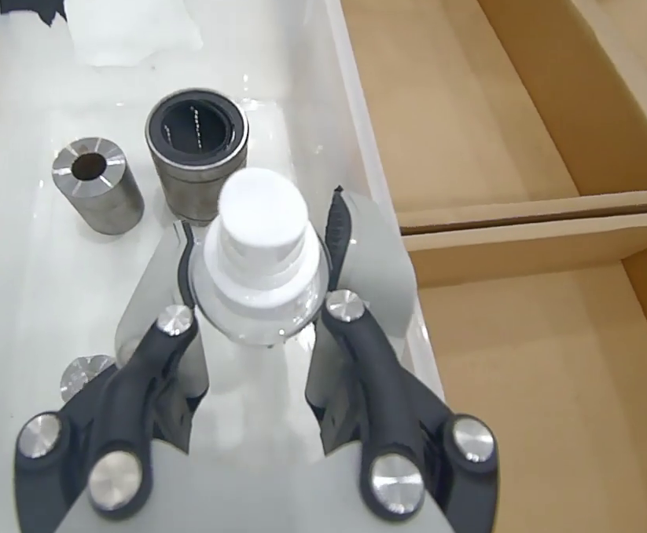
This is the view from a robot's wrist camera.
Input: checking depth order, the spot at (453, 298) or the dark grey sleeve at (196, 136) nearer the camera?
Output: dark grey sleeve at (196, 136)
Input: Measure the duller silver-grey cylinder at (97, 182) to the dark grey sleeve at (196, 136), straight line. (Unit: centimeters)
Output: 5.9
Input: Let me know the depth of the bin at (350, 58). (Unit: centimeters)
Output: 17.5
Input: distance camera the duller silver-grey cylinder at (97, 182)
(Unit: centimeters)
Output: 17.6
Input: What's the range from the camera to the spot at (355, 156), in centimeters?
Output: 16.6
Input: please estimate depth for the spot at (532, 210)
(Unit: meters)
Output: 0.209
